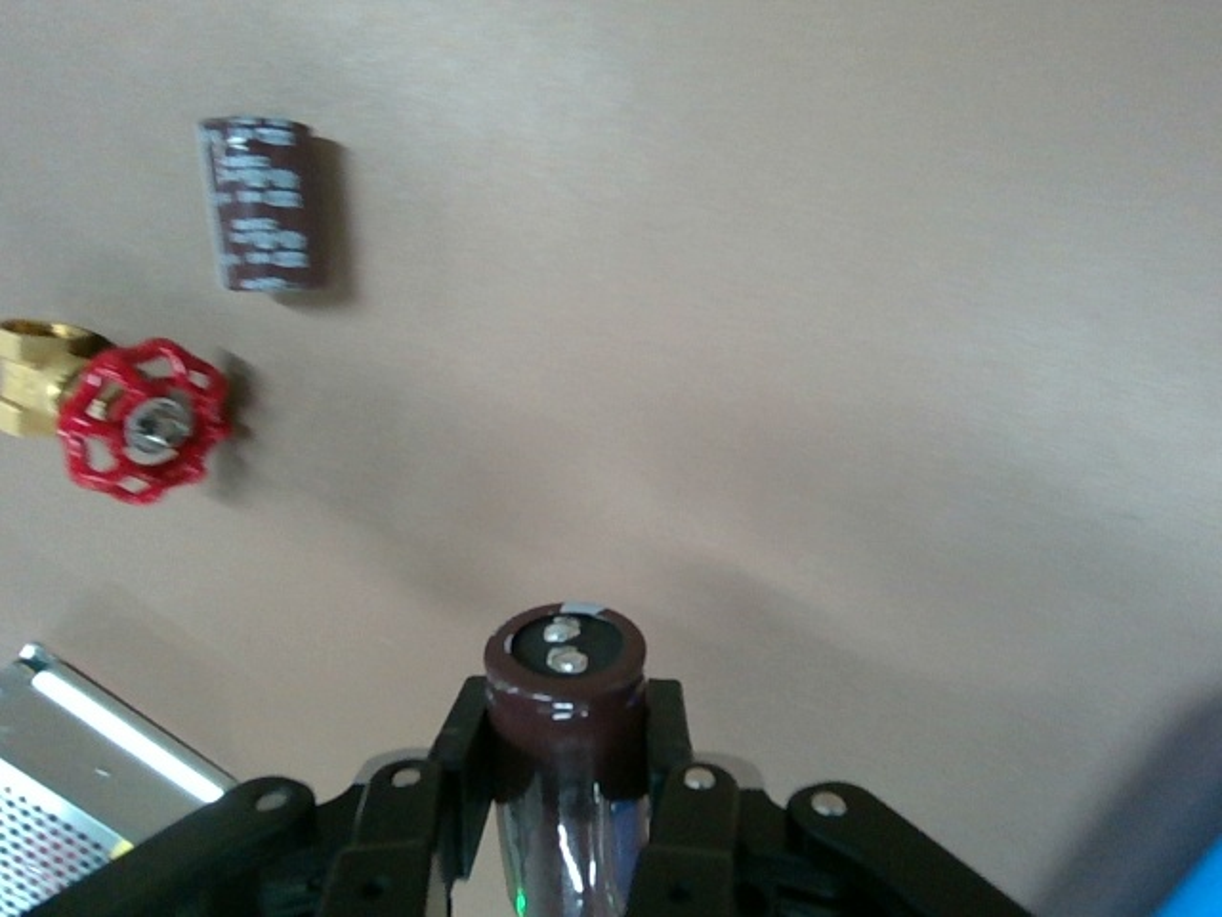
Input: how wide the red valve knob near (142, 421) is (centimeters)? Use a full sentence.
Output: For the red valve knob near (142, 421), the width is 4.2 cm.
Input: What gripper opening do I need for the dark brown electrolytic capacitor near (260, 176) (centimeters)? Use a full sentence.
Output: The real-world width of the dark brown electrolytic capacitor near (260, 176) is close to 2.8 cm.
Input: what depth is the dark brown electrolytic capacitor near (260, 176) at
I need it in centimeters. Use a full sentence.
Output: The dark brown electrolytic capacitor near (260, 176) has a depth from the camera of 20.2 cm.
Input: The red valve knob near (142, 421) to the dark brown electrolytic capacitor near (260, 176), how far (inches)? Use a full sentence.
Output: As the crow flies, the red valve knob near (142, 421) to the dark brown electrolytic capacitor near (260, 176) is 3.2 in.
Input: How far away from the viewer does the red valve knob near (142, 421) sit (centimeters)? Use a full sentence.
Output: From the lens, the red valve knob near (142, 421) is about 21.8 cm away.
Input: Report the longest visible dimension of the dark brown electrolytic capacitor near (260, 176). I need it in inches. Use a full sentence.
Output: At full length, the dark brown electrolytic capacitor near (260, 176) measures close to 1.8 in.
